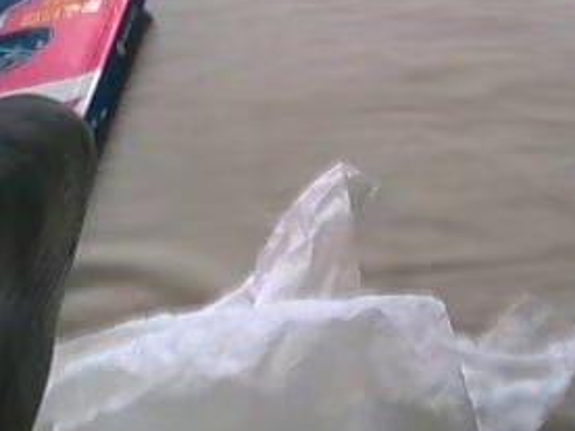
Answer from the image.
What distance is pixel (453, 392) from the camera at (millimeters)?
About 187 mm.
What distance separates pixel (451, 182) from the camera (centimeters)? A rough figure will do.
About 28 cm.
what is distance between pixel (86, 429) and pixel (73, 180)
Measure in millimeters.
About 136 mm.
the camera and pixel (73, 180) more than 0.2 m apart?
No.
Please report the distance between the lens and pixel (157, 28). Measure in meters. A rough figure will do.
About 0.33 m.
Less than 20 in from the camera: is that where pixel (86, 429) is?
Yes.
